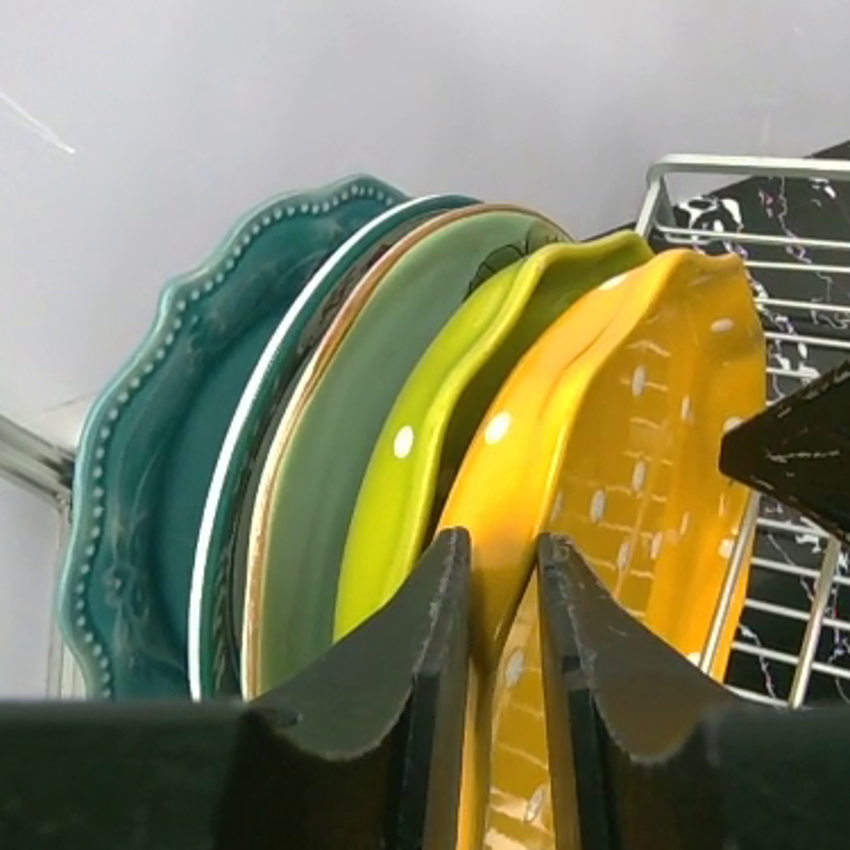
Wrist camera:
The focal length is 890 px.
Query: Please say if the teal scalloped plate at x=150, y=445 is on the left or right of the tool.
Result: left
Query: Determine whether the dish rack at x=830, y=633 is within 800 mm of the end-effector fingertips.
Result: Yes
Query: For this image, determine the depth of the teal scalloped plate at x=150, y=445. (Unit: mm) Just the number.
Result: 218
